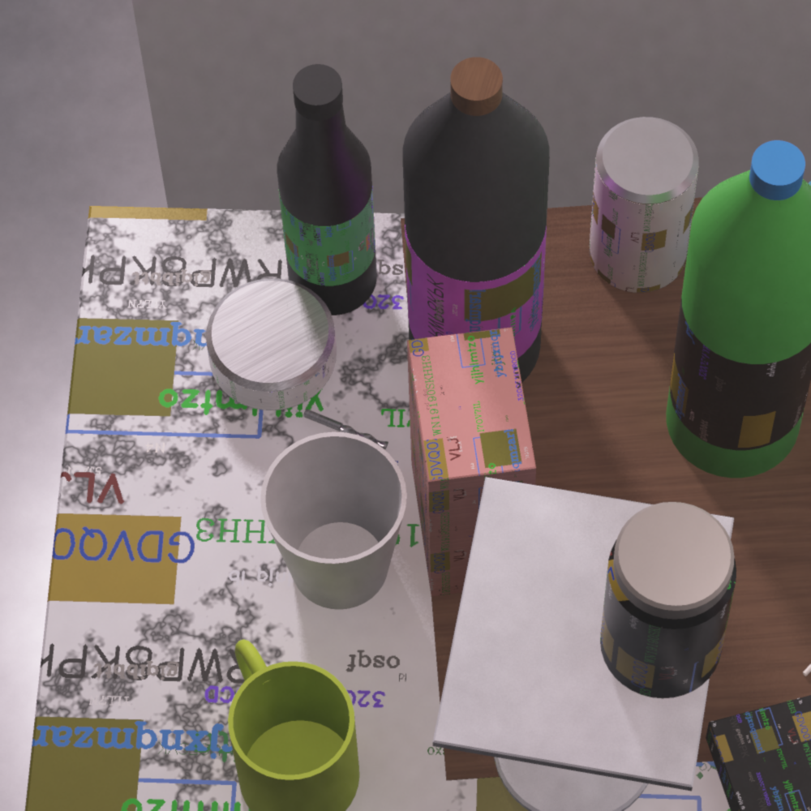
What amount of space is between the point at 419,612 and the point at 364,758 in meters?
0.104

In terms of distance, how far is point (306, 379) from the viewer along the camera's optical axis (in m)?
1.878

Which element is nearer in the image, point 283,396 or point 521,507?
point 521,507

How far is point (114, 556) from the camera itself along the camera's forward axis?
185.6 cm

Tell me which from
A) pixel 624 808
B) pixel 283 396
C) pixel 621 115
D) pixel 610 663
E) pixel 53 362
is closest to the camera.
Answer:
pixel 610 663

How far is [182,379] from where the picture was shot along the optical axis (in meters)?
1.916

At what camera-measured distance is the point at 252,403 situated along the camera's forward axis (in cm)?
189.4

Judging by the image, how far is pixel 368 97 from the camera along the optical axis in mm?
2356

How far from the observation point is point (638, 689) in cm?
159.1

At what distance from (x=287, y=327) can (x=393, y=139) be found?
1.798 feet

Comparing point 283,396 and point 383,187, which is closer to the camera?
point 283,396

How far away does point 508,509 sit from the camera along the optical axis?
5.433ft

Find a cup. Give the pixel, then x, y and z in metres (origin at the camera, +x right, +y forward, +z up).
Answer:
(335,516), at (-0.045, 1.854, -0.071)

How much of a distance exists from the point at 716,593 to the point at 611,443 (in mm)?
398

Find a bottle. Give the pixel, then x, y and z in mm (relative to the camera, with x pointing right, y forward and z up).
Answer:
(745, 319), at (200, 1692, 50)

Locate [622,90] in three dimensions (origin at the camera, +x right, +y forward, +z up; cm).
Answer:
(17.6, 233.2, 25.5)

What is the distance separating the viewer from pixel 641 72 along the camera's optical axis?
2.308 metres

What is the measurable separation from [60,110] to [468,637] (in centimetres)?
154.6

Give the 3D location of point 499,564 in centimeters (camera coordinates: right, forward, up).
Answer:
(5.4, 164.0, -9.0)
